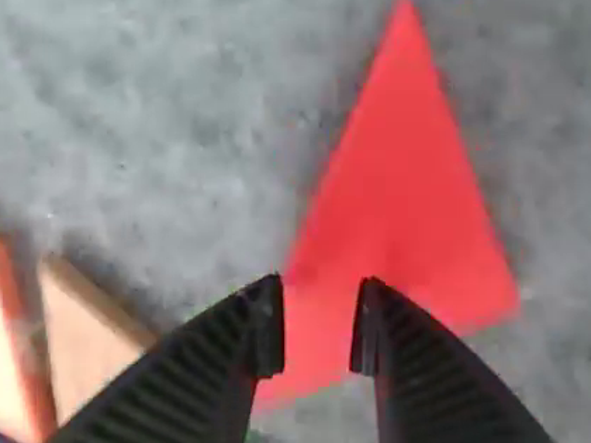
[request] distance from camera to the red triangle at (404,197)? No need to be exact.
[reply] approximately 5 inches
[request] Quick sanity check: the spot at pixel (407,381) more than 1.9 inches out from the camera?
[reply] yes
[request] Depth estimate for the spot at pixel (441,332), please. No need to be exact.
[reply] approximately 4 inches
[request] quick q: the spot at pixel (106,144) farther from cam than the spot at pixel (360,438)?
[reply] no
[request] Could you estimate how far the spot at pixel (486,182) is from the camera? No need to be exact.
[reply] approximately 5 inches
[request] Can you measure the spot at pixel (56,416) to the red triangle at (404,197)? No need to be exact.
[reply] approximately 4 inches
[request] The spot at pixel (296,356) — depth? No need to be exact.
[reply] approximately 6 inches
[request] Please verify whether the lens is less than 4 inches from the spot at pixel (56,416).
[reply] no
